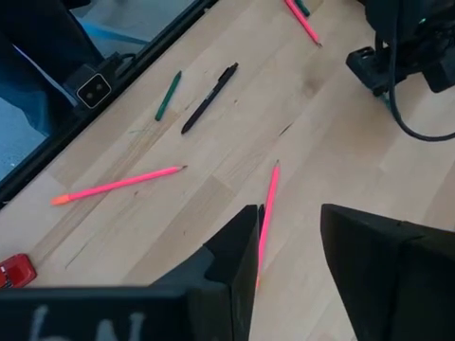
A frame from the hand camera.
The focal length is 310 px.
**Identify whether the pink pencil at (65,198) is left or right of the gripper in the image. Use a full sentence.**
Measured against the claw, the pink pencil at (65,198) lies left.

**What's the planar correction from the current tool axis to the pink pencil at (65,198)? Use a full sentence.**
The in-plane displacement from the gripper axis to the pink pencil at (65,198) amounts to 28.2 cm left and 12.7 cm down.

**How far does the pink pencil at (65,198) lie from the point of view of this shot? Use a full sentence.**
The range from the camera to the pink pencil at (65,198) is 41.5 cm.

